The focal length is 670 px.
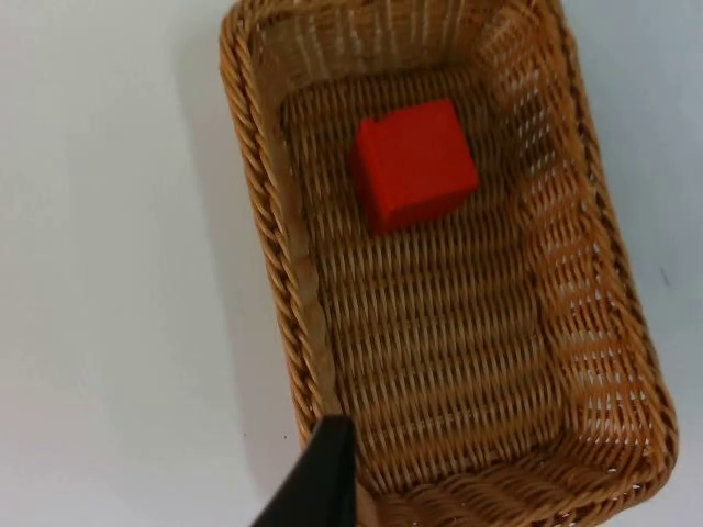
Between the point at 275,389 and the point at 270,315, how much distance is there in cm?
4.1

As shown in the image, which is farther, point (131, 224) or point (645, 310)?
point (645, 310)

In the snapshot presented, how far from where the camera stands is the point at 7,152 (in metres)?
0.368

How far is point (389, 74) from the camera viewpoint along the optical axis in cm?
39.2

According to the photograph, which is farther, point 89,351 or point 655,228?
point 655,228

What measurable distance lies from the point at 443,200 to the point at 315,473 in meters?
0.240

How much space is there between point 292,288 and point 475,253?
12.4cm

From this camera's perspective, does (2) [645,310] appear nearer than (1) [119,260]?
No

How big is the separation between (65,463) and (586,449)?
0.890 ft

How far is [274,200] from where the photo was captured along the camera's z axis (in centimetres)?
32.0

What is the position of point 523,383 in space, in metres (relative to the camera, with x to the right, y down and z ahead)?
(0.094, 0.061, 0.378)

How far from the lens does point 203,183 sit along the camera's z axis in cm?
38.3

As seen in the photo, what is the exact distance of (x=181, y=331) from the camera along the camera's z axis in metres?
0.366

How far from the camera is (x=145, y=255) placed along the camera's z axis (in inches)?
14.59

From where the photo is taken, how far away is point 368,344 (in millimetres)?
367

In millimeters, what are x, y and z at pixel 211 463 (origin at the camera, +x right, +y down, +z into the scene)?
(-76, 99, 356)

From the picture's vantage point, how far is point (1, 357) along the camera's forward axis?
349 millimetres

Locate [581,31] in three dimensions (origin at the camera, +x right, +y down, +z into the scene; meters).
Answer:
(0.147, -0.160, 0.444)

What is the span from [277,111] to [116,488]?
21.7 centimetres

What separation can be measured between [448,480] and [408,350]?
71 millimetres

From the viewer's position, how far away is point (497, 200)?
397 millimetres
